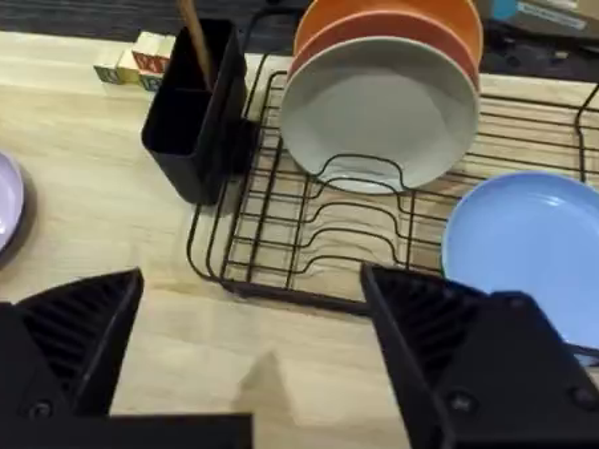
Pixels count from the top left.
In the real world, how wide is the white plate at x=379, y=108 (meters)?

0.172

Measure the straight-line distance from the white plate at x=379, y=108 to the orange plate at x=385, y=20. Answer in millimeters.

82

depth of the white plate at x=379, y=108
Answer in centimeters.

45.1

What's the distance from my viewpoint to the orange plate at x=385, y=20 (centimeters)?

39.1

